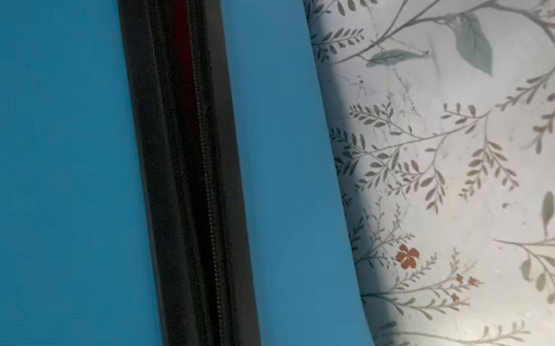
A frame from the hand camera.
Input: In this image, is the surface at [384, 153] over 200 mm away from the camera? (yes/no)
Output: yes
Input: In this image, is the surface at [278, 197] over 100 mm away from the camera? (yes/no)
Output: yes
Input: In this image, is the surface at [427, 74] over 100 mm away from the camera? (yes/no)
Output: yes
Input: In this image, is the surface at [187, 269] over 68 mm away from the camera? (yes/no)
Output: yes
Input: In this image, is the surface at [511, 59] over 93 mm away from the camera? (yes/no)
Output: yes
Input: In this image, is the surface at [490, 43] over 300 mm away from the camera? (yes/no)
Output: no
